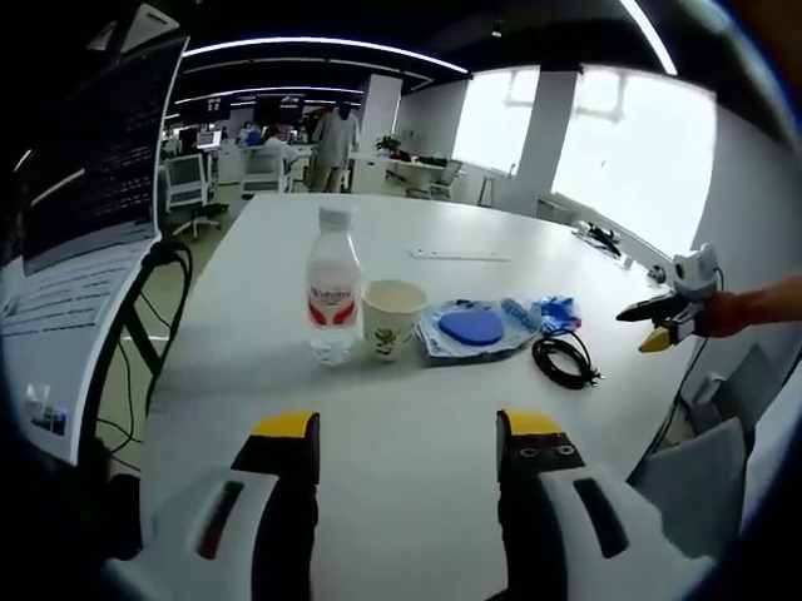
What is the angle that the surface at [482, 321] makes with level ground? 2 deg
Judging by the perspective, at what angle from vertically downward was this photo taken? 56 deg
